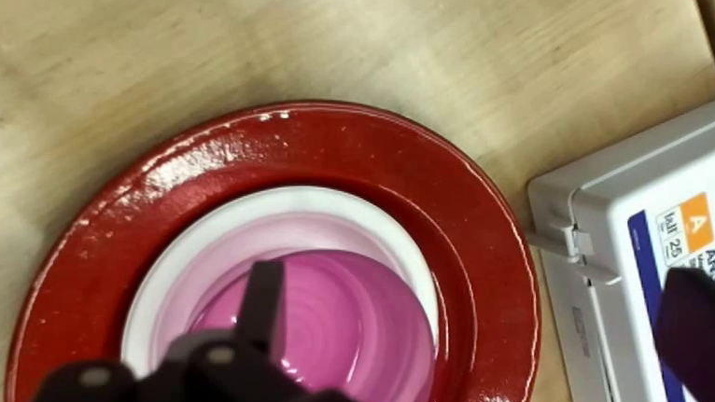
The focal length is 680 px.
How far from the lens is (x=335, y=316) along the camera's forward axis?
33.3cm

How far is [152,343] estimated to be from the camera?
0.29 metres

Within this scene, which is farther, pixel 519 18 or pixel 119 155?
pixel 519 18

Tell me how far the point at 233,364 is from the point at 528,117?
0.29m

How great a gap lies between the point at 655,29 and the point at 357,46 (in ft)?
0.59

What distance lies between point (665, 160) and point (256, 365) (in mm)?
285

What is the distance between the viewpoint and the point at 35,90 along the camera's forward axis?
0.28 m

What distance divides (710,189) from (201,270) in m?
0.24

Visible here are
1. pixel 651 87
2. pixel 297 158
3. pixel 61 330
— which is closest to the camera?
pixel 61 330

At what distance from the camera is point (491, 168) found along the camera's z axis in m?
0.36

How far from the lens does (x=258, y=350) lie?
115 millimetres

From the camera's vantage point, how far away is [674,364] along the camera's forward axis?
154 millimetres

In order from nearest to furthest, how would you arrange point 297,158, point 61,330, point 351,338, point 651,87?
point 61,330
point 297,158
point 351,338
point 651,87

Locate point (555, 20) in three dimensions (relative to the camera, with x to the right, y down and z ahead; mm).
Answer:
(104, -94, 361)

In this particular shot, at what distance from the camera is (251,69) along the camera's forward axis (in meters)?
0.31

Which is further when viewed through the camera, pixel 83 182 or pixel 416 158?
pixel 416 158

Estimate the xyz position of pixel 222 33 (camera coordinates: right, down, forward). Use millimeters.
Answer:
(-59, -73, 298)

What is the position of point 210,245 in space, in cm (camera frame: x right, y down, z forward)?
(-6.4, 1.9, 29.5)

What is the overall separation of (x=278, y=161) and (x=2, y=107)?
0.368 feet

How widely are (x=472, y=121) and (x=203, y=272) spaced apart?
156mm

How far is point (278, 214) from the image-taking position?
0.30 meters

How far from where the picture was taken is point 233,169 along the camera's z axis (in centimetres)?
29.2

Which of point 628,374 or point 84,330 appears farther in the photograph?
point 628,374
